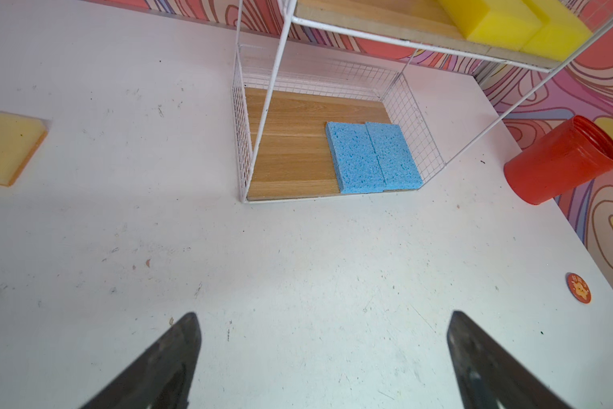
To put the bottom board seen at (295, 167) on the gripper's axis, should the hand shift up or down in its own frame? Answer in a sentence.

In the gripper's own frame, the vertical direction toward the bottom board seen at (295, 167) is down.

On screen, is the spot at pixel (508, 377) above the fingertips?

No.

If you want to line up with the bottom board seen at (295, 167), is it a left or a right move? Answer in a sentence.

Compared with the jaws, the bottom board seen at (295, 167) is off to the left.

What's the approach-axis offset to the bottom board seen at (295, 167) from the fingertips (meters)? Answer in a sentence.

Only counting the approach direction, the bottom board seen at (295, 167) is forward of the fingertip plane by 0.299 meters.

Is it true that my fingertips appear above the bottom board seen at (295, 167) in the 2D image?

No.

